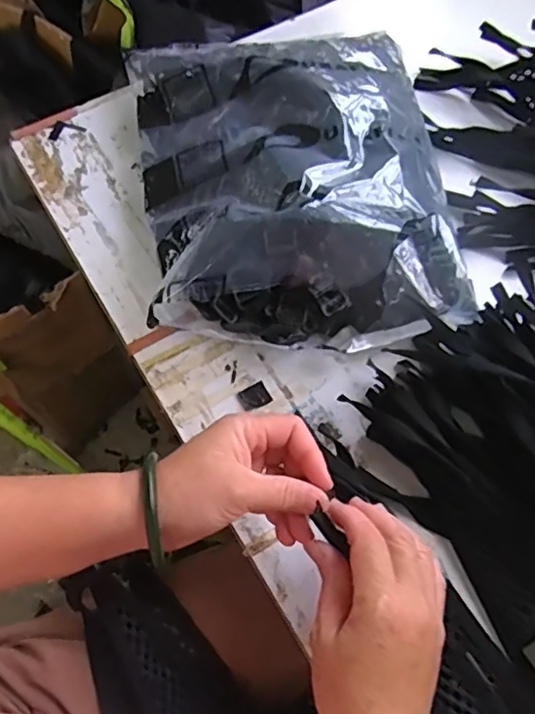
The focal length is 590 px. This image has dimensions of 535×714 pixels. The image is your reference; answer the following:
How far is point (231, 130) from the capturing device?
0.523 meters

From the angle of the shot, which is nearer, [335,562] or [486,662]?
[335,562]

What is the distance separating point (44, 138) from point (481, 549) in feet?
1.745

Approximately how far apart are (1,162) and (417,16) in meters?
0.681

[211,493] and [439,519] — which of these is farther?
[439,519]

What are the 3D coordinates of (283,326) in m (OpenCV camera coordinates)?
(0.013, -0.025, 0.479)

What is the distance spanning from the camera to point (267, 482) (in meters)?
0.358

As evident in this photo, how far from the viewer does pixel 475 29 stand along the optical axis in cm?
62.4

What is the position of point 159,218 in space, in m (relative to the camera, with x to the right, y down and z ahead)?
(-0.094, -0.119, 0.511)

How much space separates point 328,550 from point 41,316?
560 millimetres

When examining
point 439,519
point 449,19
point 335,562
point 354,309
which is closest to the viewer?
point 335,562

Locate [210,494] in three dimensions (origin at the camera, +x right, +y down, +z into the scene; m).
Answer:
(-0.033, 0.080, 0.342)

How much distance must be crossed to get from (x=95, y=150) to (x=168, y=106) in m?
0.083

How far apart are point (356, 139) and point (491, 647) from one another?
390 mm

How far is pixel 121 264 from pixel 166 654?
0.322 m

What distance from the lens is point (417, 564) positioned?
13.62 inches

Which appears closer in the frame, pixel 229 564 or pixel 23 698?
pixel 23 698

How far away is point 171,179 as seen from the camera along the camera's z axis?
1.683 ft

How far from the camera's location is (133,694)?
42.1cm

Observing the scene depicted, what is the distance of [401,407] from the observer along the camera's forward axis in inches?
17.47

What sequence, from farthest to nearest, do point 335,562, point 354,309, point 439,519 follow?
point 354,309 → point 439,519 → point 335,562

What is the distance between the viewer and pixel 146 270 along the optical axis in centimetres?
51.7

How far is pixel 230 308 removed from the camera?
1.580 feet
